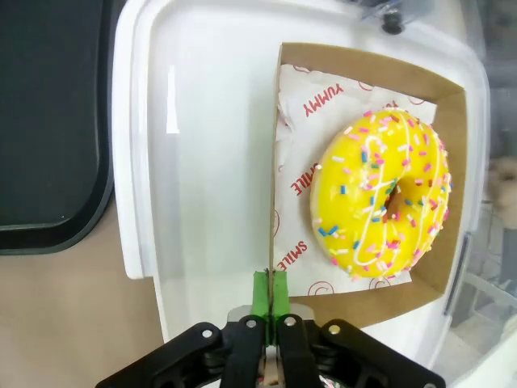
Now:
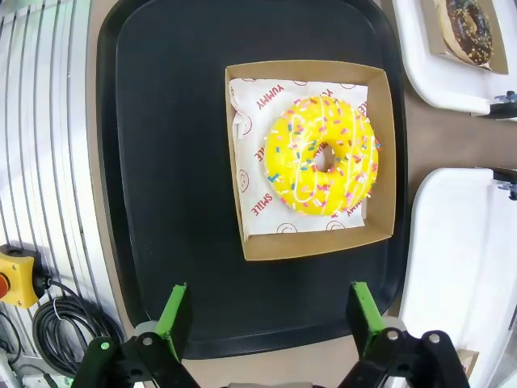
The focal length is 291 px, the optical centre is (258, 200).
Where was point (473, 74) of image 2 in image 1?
out of view
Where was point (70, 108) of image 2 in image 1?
out of view
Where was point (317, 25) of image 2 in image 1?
out of view
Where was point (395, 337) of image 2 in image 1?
on the gripper
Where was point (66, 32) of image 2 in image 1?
out of view
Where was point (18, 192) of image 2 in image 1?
out of view
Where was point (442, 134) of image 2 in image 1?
out of view
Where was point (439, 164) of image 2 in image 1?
out of view
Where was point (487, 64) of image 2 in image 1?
out of view
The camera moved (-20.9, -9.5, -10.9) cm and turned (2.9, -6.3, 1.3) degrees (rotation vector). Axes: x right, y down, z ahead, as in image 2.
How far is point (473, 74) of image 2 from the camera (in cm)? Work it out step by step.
In image 1: out of view, so can't triangulate
Estimated depth ≈ 25.2 cm
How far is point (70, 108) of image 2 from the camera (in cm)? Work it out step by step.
In image 1: out of view, so can't triangulate
Estimated depth ≈ 32.6 cm
